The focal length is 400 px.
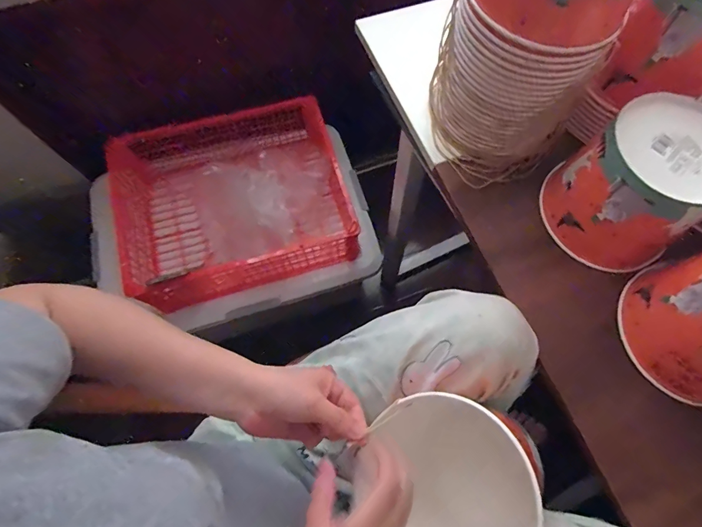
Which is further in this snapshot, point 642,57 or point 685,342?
point 642,57

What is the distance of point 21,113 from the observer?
0.742 meters

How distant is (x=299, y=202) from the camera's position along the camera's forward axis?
957 millimetres

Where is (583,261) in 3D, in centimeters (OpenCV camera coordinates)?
(28.7, -0.2, 47.0)

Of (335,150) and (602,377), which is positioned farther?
(335,150)

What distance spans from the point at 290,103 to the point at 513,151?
0.644m

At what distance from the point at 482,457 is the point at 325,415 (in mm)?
229

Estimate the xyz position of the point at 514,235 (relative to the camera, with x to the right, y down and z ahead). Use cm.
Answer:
(21.0, -3.6, 49.4)

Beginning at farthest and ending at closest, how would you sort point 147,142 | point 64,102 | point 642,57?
point 147,142 → point 64,102 → point 642,57

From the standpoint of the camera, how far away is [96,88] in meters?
0.788

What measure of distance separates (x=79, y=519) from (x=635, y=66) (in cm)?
61.5

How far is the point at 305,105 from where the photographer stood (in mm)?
988

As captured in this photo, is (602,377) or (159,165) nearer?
(602,377)

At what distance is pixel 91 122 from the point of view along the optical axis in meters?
0.834

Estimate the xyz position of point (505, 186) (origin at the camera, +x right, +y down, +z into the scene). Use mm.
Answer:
(206, -102, 517)

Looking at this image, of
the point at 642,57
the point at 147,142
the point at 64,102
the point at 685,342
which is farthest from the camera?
the point at 147,142

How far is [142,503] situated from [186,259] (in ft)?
2.534

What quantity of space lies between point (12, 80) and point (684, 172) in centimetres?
95.3

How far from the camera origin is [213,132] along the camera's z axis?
3.136 feet

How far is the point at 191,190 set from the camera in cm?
99.1

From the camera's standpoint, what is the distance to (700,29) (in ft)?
1.234

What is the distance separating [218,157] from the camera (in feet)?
3.313

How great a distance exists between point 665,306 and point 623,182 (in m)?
0.135
